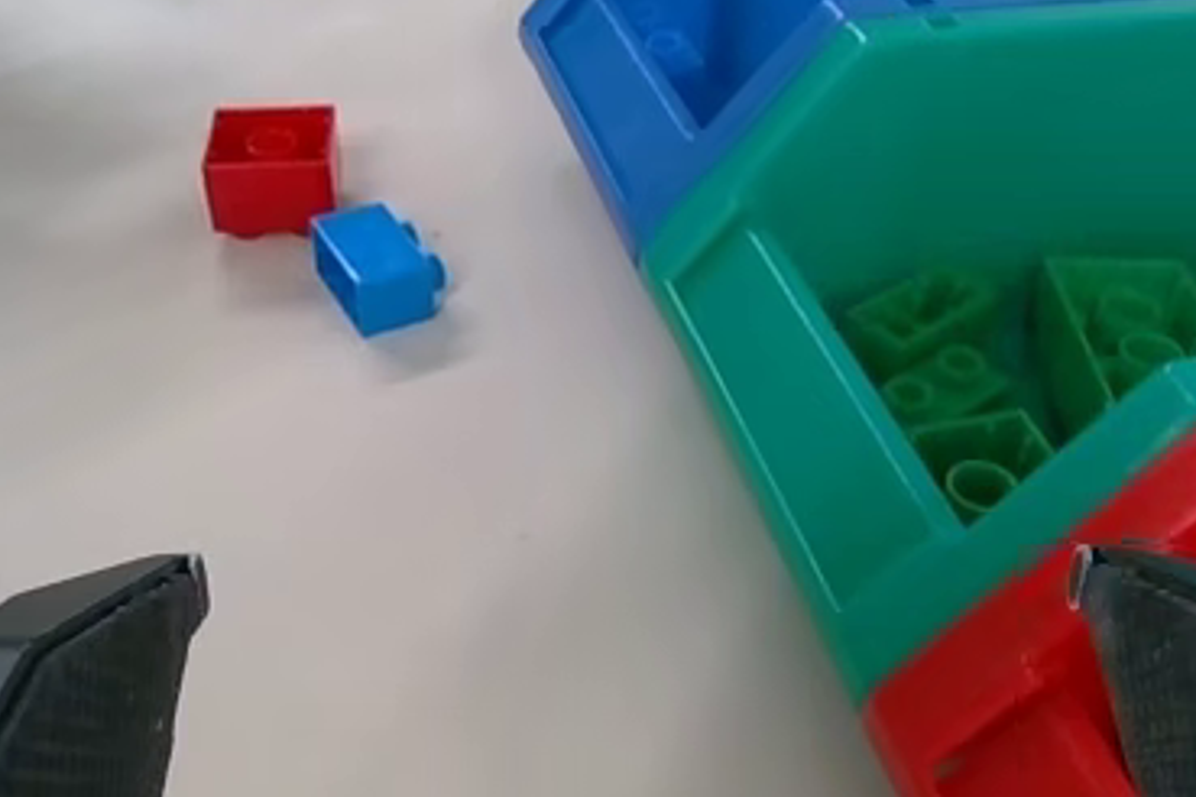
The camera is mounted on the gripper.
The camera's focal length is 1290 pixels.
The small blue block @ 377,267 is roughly 2.5 centimetres across.
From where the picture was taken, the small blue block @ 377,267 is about 29.7 centimetres away.
